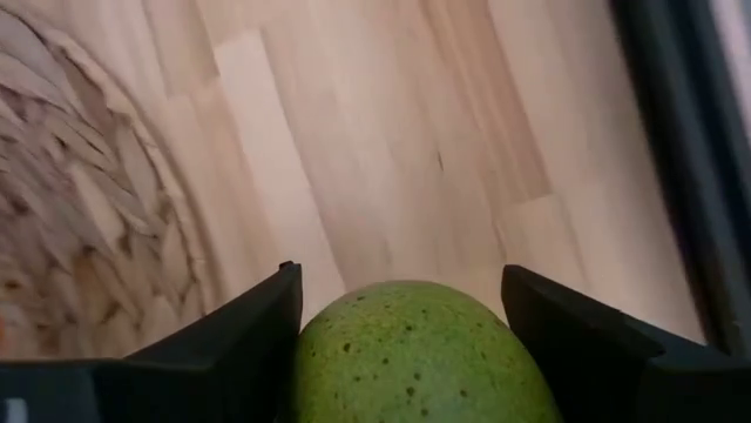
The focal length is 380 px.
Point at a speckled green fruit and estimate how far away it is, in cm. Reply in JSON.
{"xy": [411, 356], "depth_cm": 7.2}
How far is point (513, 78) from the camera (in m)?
0.15
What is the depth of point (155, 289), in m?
0.17
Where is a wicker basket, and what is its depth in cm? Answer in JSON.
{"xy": [108, 282], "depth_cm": 16.9}
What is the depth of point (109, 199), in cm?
16.7
